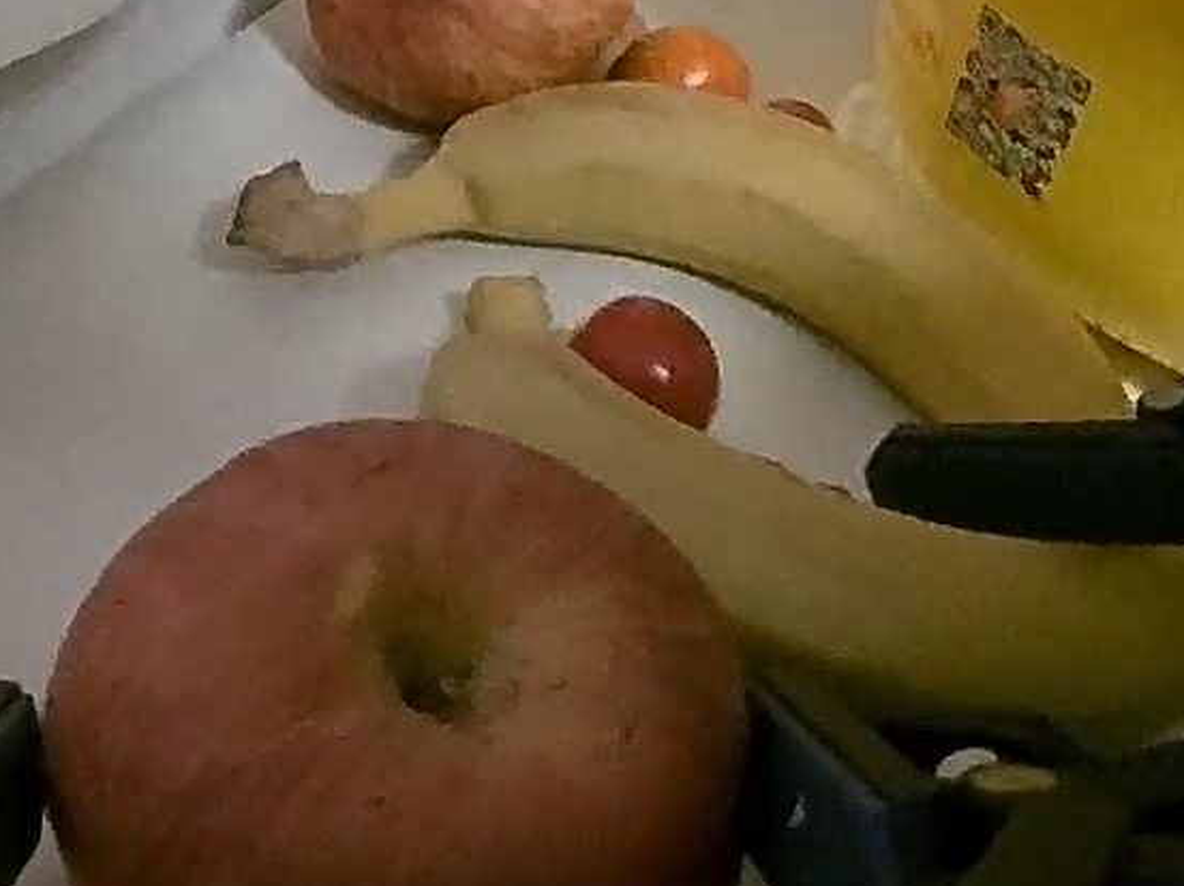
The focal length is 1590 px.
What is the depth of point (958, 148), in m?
0.315
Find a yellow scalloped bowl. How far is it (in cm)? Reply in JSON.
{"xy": [1159, 56], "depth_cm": 26.4}
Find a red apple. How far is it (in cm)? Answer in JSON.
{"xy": [397, 722], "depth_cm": 13.0}
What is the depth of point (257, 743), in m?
0.128
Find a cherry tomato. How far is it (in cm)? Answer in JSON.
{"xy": [671, 56], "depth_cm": 33.1}
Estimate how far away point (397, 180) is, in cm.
28.2
